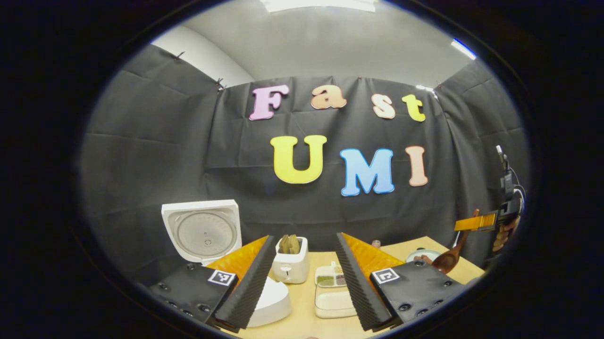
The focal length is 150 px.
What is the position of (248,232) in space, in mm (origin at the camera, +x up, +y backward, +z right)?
(-479, -910, -370)

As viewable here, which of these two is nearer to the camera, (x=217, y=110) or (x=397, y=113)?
(x=397, y=113)

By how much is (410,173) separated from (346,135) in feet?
1.79

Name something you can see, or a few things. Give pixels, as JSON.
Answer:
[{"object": "white rice cooker", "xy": [272, 302]}, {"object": "compartment tray", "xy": [333, 302]}, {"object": "spoon", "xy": [448, 260]}]

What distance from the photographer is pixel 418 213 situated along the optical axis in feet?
2.62

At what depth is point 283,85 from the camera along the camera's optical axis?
1025 mm

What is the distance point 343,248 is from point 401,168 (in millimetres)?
987

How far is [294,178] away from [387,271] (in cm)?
87.7

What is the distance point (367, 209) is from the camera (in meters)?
0.87

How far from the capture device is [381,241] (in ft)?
2.70

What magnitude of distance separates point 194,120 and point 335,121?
1.03 metres

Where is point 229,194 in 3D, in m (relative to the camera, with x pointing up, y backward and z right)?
(-0.178, -0.947, -0.504)

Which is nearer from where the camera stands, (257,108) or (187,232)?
(187,232)

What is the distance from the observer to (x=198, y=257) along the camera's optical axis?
0.32m

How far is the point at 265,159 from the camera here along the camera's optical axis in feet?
3.16

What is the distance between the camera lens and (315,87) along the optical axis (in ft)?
3.31

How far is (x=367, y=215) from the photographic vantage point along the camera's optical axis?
0.86 m

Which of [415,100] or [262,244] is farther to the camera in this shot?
[415,100]
